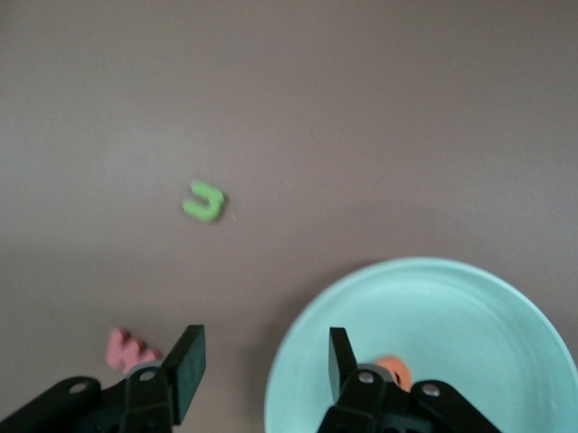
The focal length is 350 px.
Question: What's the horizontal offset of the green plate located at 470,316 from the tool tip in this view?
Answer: That's 13.2 cm right.

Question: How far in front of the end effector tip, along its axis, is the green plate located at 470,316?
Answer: About 6.7 cm.

